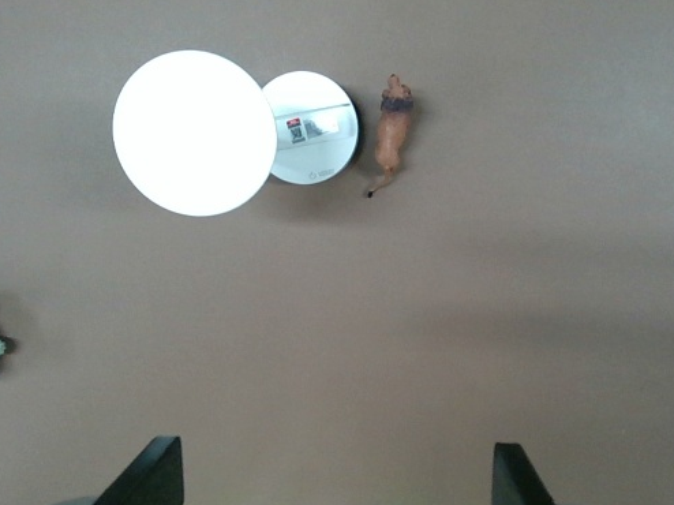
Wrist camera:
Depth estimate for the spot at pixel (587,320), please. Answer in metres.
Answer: Roughly 0.618 m from the viewpoint.
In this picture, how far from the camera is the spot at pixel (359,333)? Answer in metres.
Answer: That's 0.646 m.
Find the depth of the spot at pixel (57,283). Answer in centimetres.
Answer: Looks like 66.9 cm.
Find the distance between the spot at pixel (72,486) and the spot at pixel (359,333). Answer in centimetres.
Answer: The distance is about 45.1 cm.
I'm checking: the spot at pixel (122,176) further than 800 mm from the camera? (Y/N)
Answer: N
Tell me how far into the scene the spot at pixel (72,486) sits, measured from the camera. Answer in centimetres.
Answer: It's roughly 72.5 cm from the lens.
